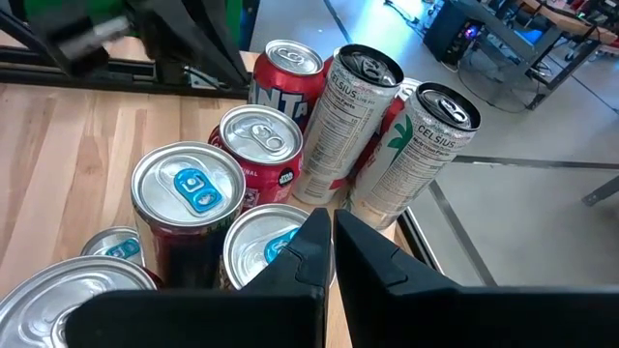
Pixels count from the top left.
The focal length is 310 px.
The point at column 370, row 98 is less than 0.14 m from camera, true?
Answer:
nope
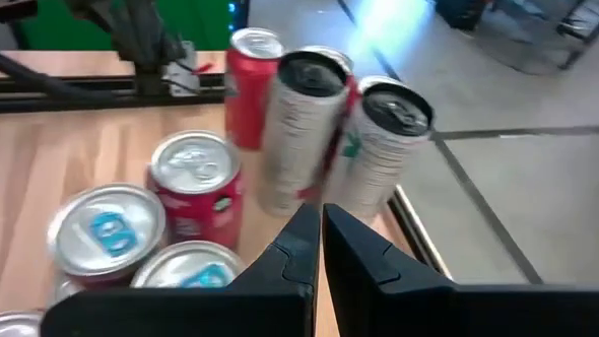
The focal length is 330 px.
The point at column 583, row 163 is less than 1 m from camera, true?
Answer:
nope
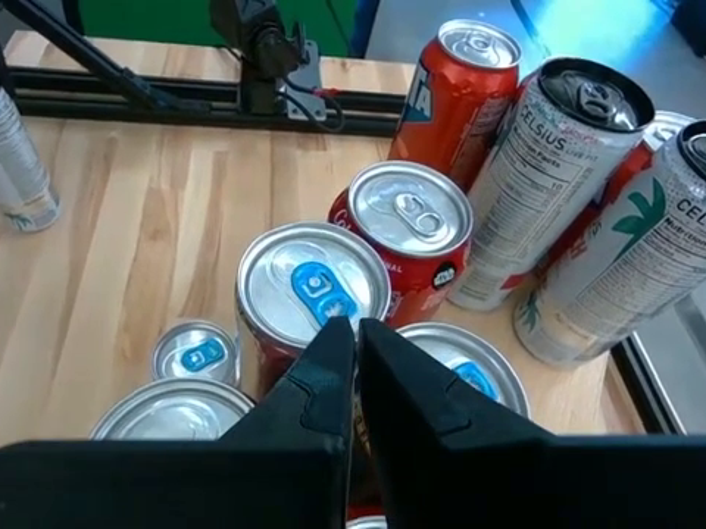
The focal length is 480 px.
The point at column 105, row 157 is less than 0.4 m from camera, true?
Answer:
nope
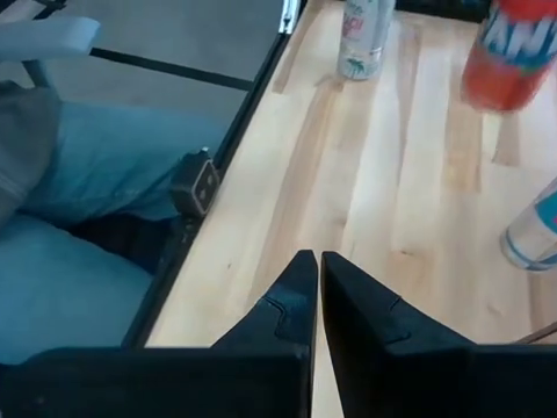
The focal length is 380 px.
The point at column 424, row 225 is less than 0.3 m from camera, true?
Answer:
nope
